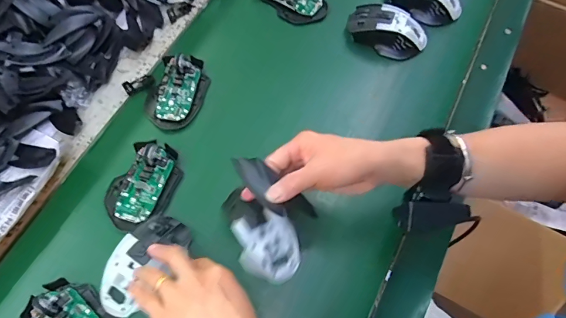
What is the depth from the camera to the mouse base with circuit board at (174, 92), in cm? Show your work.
Edge pixels: (194, 57), (162, 130)
True span across the line of sight ≈ 10.9 cm
Apparent span = √((194 - 162)² + (130 - 57)²) = 80 px
Focal length ≈ 370 px
Distance = focal length · true span / apparent span = 370 · 10.9 / 80 = 50.4 cm
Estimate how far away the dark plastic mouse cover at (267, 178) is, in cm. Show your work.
Edge pixels: (243, 157), (312, 217)
True span across the line of sight ≈ 9.1 cm
Apparent span = √((312 - 243)² + (217 - 157)²) = 91 px
Distance = focal length · true span / apparent span = 370 · 9.1 / 91 = 37.0 cm
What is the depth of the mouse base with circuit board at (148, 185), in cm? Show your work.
Edge pixels: (168, 144), (118, 229)
True span across the line of sight ≈ 12.1 cm
Apparent span = √((168 - 118)² + (229 - 144)²) = 99 px
Distance = focal length · true span / apparent span = 370 · 12.1 / 99 = 45.2 cm
